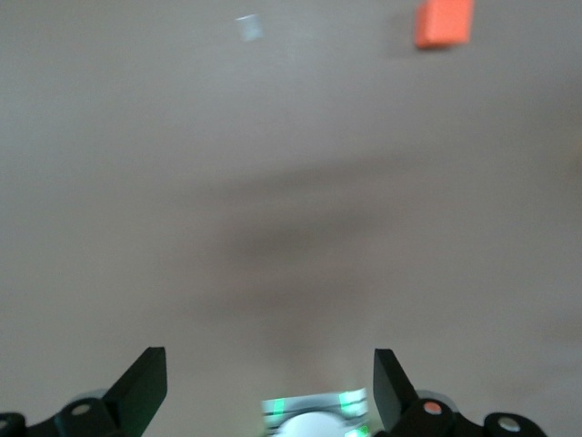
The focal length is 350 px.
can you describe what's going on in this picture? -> a robot gripper with two dark fingers is open over a plain greyish surface. there's a bright orange-red block near the top right and a small pale, see-through looking square near the top. between the fingers at the bottom edge is a whitish rounded thing with some green glow on it.
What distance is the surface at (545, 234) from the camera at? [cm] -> Looks like 57.8 cm.
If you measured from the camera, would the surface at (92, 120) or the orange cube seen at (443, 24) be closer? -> Looks like the orange cube seen at (443, 24).
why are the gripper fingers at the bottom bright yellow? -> they're not yellow, the gripper fingers are black.
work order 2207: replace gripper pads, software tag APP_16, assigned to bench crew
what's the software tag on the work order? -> APP_16
